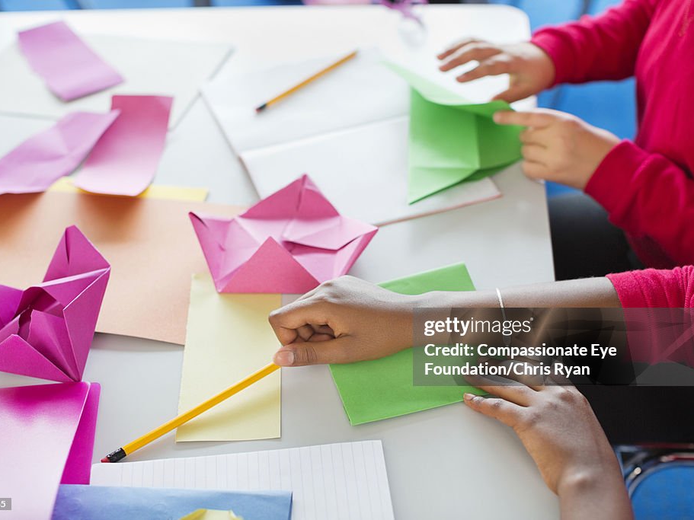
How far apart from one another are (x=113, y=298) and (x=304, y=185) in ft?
0.78

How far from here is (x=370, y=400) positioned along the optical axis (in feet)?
2.07

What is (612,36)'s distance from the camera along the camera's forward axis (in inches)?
40.3

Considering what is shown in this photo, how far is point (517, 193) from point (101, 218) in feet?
1.60

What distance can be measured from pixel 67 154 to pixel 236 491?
0.51 metres

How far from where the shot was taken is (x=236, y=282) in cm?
71

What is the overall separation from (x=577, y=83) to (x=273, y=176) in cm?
51

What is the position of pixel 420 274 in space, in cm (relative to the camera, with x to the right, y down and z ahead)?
(8, 2, 74)

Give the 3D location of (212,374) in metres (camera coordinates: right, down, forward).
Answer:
(-0.13, 0.11, 0.65)

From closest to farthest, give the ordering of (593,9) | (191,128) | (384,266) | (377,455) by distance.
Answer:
(377,455) < (384,266) < (191,128) < (593,9)

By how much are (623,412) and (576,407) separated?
193 mm

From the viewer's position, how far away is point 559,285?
2.42ft

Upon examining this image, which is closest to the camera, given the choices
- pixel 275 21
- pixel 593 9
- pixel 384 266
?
pixel 384 266

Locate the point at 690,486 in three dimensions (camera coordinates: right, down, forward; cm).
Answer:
(59, 39, 121)

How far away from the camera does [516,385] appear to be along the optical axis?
0.65 metres

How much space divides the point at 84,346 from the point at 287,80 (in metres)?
0.49

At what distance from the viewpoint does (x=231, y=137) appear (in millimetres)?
898

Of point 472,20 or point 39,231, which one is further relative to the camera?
point 472,20

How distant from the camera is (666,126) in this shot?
34.6 inches

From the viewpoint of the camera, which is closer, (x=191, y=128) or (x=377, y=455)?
(x=377, y=455)

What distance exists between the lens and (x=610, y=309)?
742 mm

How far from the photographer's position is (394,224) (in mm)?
796

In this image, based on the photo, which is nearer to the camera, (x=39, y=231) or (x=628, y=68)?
(x=39, y=231)
